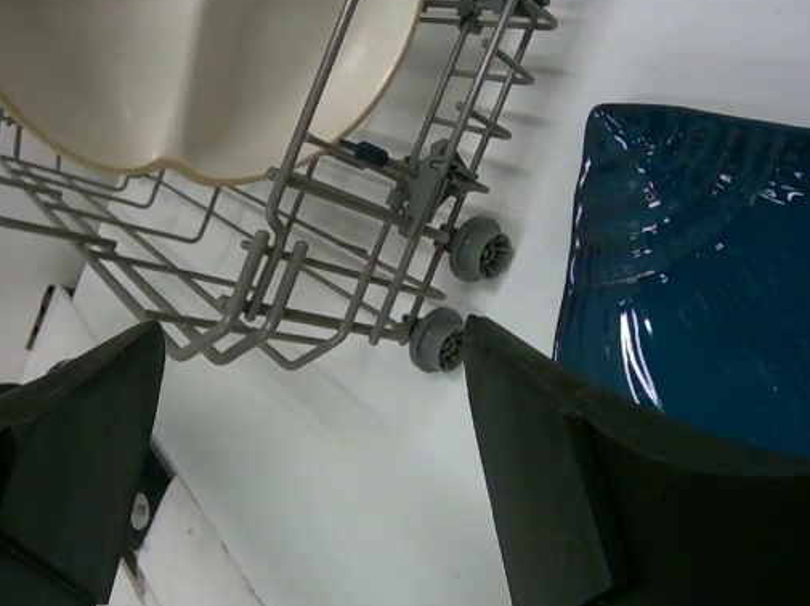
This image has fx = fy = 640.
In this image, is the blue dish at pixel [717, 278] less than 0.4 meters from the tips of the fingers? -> Yep.
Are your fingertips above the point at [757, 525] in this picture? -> Yep.
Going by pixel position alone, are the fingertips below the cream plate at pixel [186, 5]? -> Yep.
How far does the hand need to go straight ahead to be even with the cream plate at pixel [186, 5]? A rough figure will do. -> Around 17 centimeters.
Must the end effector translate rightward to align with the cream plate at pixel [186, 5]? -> Nope.
